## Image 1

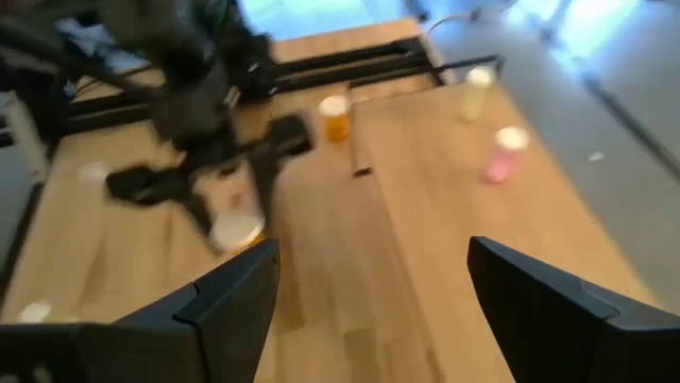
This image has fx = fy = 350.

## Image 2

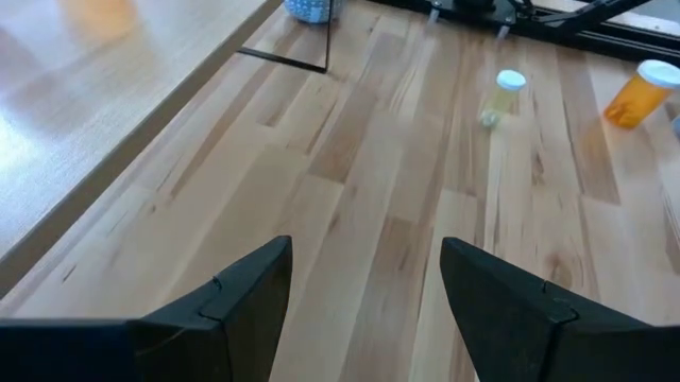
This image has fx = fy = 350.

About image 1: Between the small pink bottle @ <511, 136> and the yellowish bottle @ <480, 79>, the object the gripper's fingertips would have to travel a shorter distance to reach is the small pink bottle.
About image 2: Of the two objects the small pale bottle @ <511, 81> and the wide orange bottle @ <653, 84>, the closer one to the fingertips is the small pale bottle.
